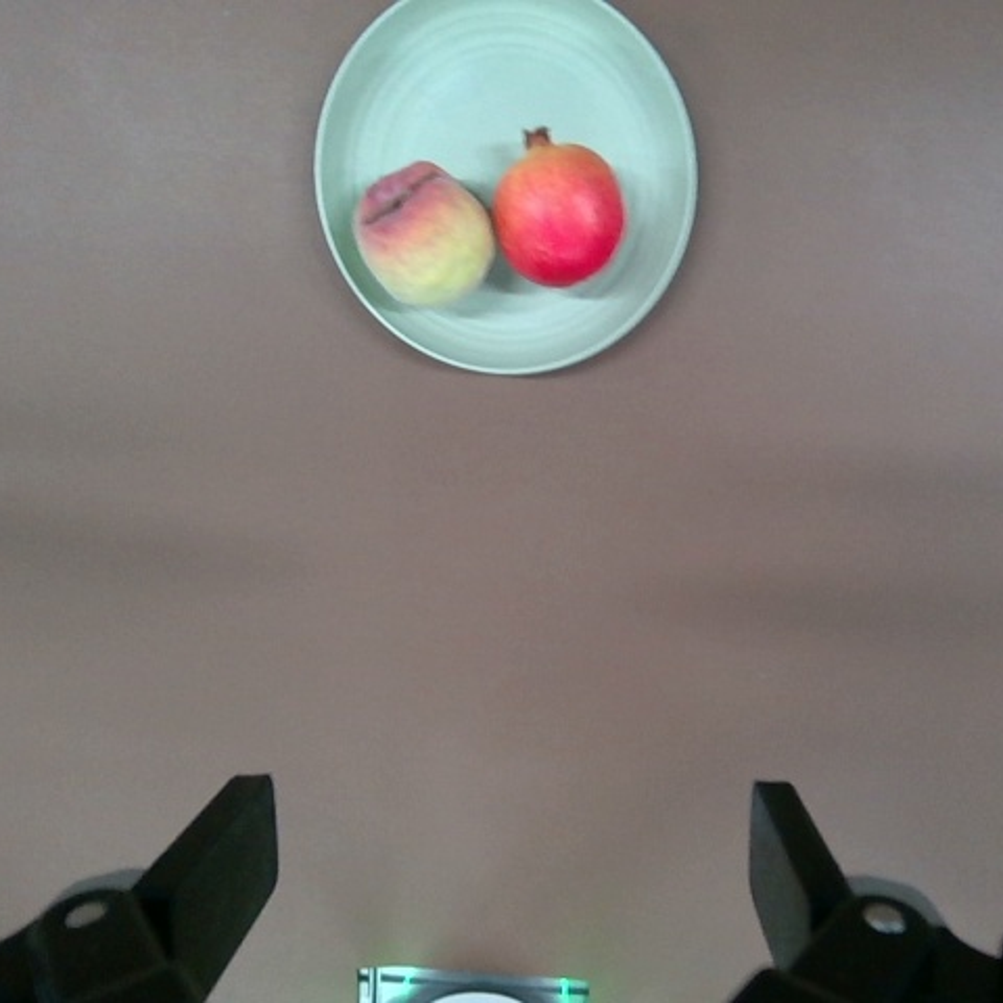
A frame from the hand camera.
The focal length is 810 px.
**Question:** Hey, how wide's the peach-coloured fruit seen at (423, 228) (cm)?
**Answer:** 7.1

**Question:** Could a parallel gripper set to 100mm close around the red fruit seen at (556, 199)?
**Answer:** Yes.

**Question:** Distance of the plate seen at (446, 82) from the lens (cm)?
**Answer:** 48.2

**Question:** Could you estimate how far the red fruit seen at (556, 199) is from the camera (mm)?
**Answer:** 438

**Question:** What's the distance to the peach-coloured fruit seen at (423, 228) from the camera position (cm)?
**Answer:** 43.5

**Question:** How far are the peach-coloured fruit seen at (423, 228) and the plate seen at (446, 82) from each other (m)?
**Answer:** 0.115

